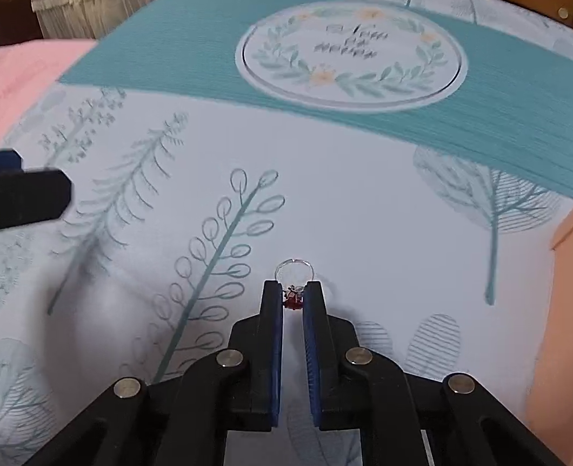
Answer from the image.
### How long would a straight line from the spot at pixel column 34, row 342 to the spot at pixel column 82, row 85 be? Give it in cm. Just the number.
27.2

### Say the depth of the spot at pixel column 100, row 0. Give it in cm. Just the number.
107.4

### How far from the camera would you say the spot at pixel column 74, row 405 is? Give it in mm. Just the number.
126

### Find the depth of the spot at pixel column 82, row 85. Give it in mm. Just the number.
281

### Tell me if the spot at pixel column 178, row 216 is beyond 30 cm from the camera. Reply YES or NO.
NO

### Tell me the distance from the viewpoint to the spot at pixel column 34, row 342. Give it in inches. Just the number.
5.7

